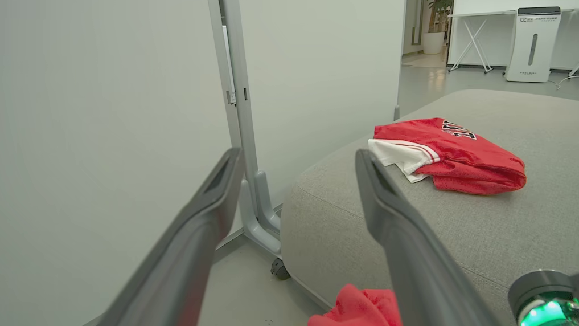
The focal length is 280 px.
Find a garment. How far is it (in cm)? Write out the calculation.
Position in the image: (431, 147)
Edge pixels: (373, 137), (525, 174)
Span in pixels = sqrt((525 - 373)**2 + (174 - 137)**2) = 156 px
Actual span ~ 27.0 cm
Distance = focal length * actual span / span in pixels = 280 * 27.0 / 156 = 48.5 cm
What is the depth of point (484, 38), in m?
3.123
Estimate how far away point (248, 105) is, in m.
0.777
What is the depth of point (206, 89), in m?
0.679
